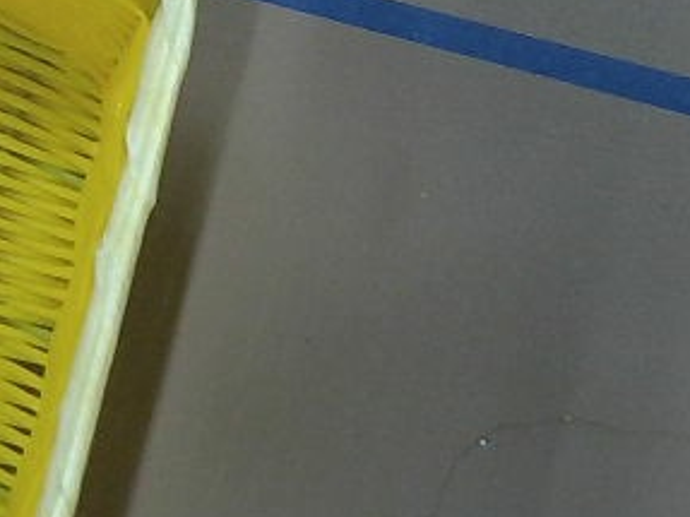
Q1. what is distance of the spot at pixel (667, 431) to the camera
A rough figure will do.
A1. Around 302 mm.

Q2. what is distance of the spot at pixel (97, 318) to the camera
A rough figure will do.
A2. Around 252 mm.

Q3. what is distance of the spot at pixel (318, 412) to the camera
A rough figure will do.
A3. Around 321 mm.

